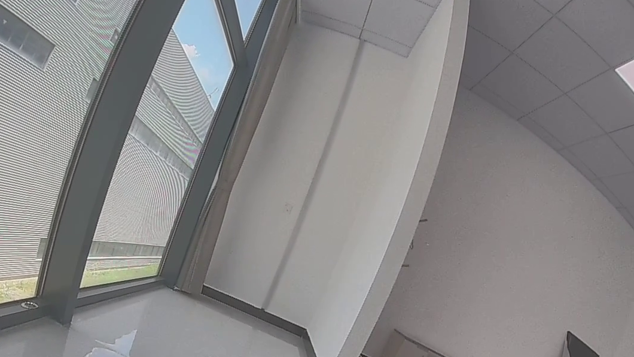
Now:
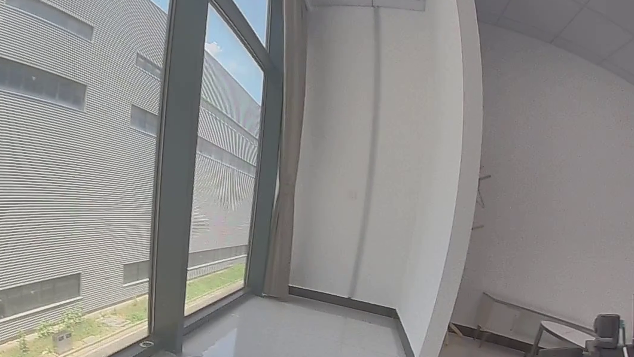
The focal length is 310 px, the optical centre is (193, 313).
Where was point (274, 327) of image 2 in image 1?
[180, 321]
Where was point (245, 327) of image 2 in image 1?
[150, 316]
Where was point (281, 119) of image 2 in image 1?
[237, 115]
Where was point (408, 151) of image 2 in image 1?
[352, 180]
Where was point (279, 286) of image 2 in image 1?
[194, 282]
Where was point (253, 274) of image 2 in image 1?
[169, 264]
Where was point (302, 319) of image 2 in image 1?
[211, 320]
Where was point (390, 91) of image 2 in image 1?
[350, 120]
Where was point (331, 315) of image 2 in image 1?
[240, 322]
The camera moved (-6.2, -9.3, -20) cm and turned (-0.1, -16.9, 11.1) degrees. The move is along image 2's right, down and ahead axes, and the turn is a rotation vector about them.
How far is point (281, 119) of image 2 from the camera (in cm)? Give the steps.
Same point in image 1: (237, 115)
Lens distortion: too large to triangulate
Depth by eye: about 231.0 cm
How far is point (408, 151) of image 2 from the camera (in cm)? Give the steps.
Same point in image 1: (352, 180)
Lens distortion: too large to triangulate
Depth by eye: about 211.9 cm
